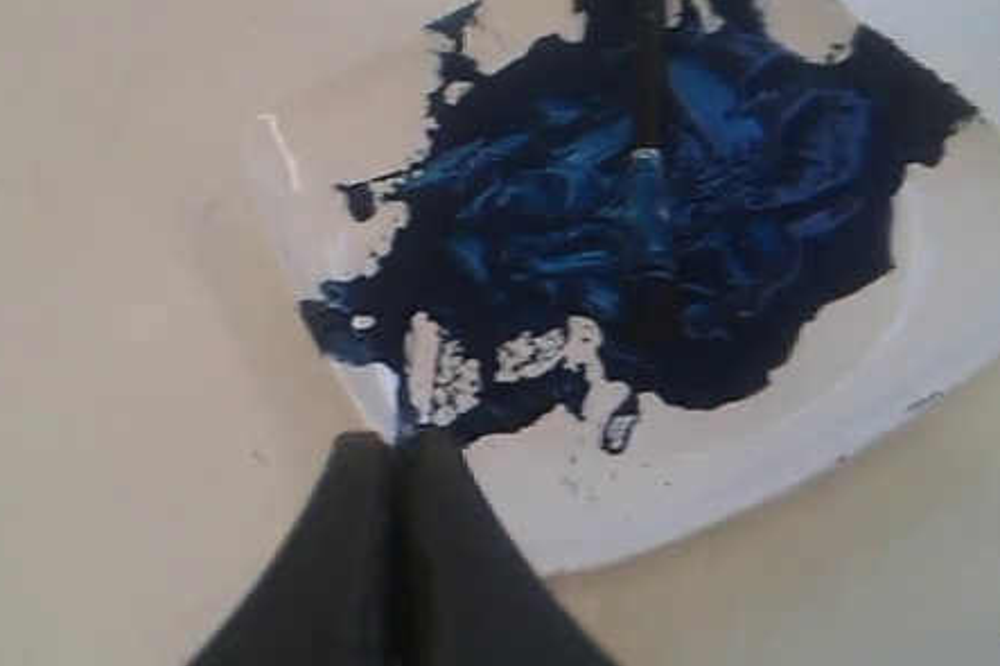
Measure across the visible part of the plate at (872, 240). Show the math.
True size ≈ 23.7 cm
Opposite edges: (347, 389), (947, 85)
Size in the image = sqrt((947 - 347)^2 + (389 - 85)^2) = 673 px
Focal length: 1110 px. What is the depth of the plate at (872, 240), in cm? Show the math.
Distance from the camera = focal length * true size / size in the image = 1110 * 23.7 / 673 = 39.1 cm
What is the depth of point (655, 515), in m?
0.337
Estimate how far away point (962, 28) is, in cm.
43.4
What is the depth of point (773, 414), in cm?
35.1
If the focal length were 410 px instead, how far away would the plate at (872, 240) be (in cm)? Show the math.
Distance from the camera = focal length * true size / size in the image = 410 * 23.7 / 673 = 14.4 cm
